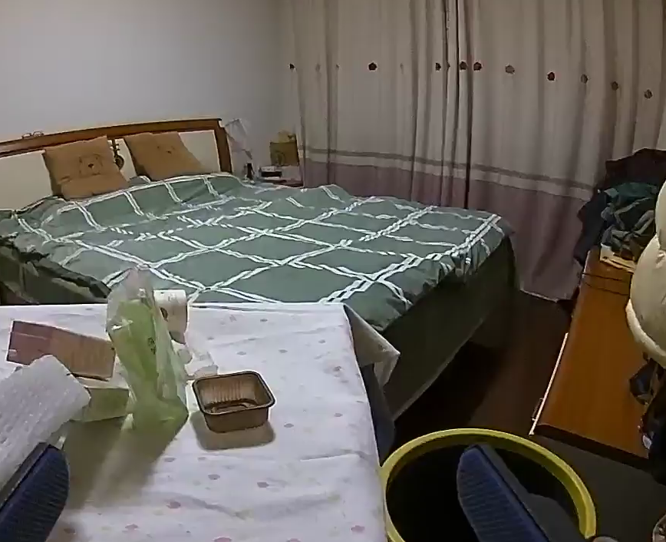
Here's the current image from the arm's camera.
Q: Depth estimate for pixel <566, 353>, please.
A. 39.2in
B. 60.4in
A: A
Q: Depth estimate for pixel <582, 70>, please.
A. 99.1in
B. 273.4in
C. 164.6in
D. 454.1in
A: A
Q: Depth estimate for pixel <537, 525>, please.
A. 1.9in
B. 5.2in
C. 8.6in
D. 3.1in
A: D
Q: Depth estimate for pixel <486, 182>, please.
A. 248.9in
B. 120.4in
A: B
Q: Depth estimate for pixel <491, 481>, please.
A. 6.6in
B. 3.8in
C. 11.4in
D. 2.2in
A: B
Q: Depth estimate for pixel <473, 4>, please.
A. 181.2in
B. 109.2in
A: B
